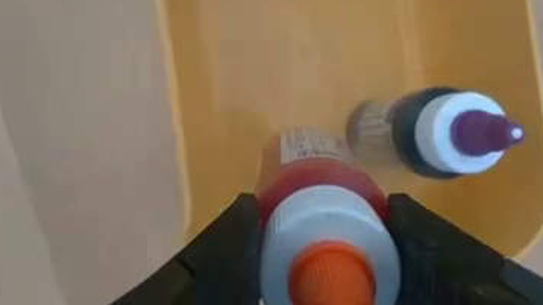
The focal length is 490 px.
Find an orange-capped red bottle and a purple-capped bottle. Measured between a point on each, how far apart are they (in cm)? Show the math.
Orange-capped red bottle: pixel (331, 261), depth ≈ 8.1 cm
Purple-capped bottle: pixel (442, 132), depth ≈ 16.1 cm
Gap across the image ≈ 5.2 cm
Depth gap = 16.1 − 8.1 = 8.0 cm
Distance = √(gap across the image² + depth gap²) = √(5.2² + 8.0²) = 9.5 cm
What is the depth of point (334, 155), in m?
0.116
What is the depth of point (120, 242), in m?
0.249
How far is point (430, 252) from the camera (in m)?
0.076
